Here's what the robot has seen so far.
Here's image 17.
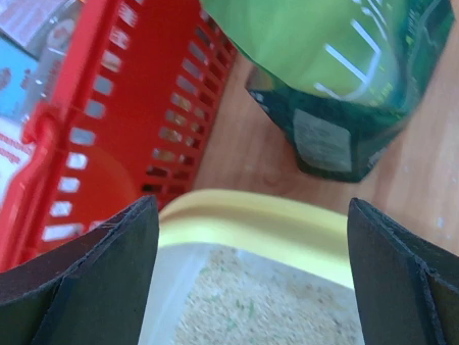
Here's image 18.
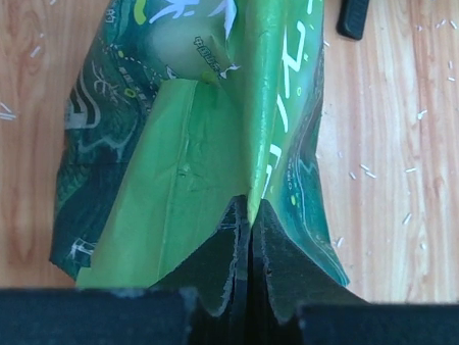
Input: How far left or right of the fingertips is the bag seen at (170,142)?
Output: 3.1 cm to the left
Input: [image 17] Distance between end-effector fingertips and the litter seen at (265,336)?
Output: 29.5 cm
